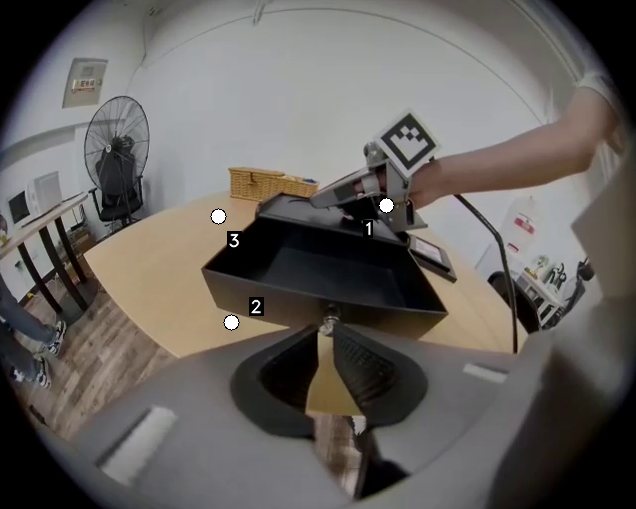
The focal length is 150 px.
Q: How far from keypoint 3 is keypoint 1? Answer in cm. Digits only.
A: 37.1
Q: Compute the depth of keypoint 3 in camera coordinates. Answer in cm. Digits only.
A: 32.8
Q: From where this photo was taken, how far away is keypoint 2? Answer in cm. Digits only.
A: 13.1
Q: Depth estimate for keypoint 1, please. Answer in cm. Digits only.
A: 20.0
